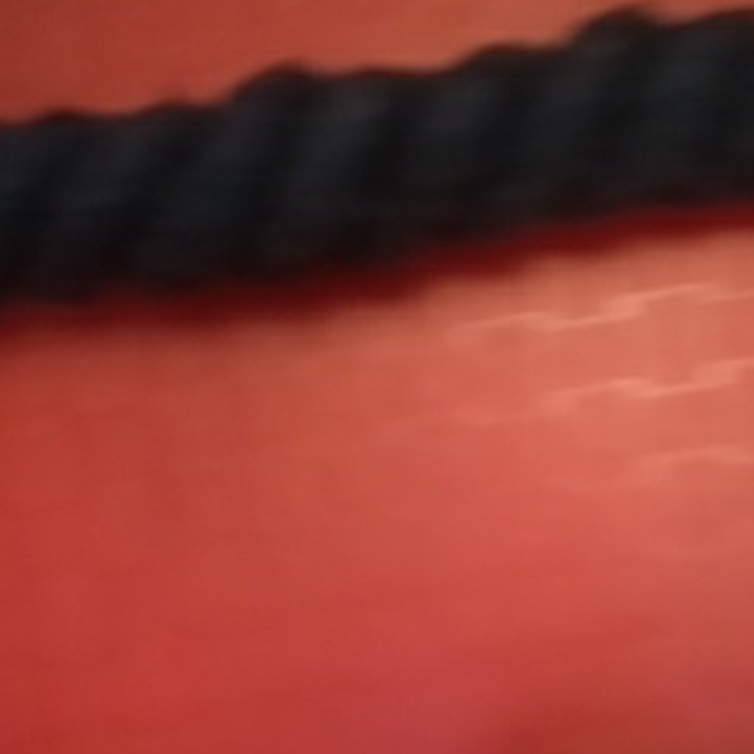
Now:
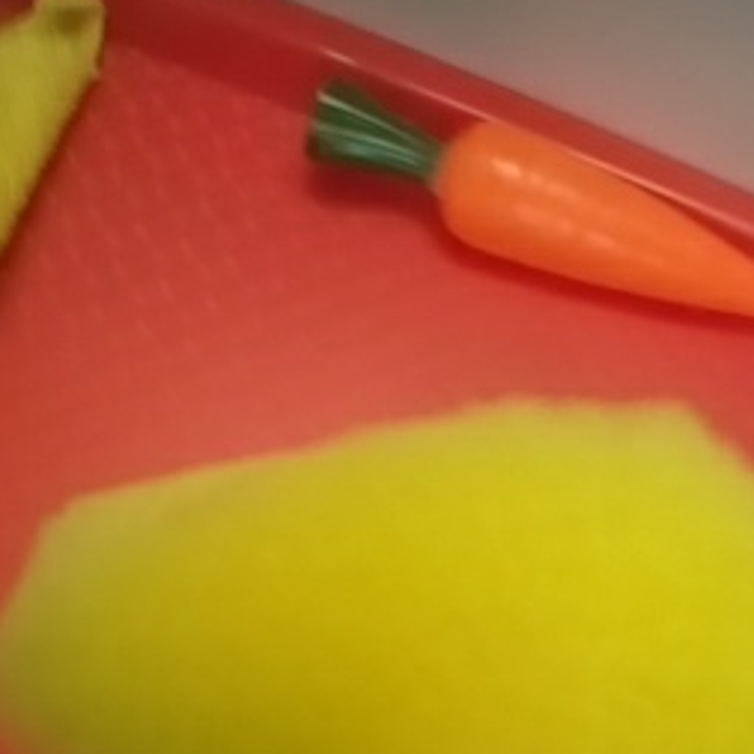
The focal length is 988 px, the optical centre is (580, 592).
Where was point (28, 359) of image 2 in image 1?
out of view
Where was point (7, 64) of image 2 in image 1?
out of view
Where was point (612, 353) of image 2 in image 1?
out of view
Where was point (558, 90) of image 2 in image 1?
out of view
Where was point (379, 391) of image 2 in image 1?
out of view
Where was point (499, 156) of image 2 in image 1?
out of view
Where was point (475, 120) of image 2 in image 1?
out of view
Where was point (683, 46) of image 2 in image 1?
out of view
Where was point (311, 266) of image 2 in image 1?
out of view
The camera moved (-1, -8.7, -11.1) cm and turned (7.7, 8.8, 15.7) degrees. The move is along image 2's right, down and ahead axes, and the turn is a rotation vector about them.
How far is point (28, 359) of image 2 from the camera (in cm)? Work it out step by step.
In image 1: out of view, so can't triangulate
Depth ~ 20.5 cm
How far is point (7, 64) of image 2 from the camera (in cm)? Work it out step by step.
In image 1: out of view, so can't triangulate
Depth ~ 20.2 cm
